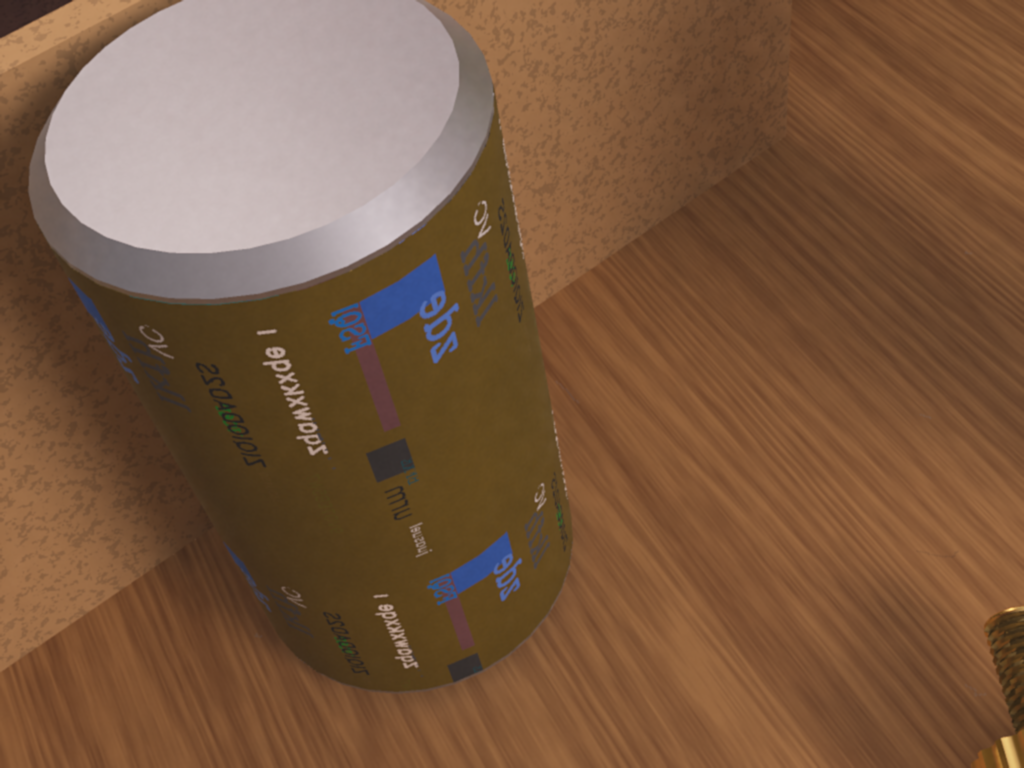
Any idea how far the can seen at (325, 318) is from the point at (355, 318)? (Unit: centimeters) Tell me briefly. Roughly 0.4 cm.
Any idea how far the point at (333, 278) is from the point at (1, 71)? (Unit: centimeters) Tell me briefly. Roughly 7.1 cm.
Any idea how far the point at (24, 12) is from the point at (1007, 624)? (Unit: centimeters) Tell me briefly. Roughly 34.8 cm.
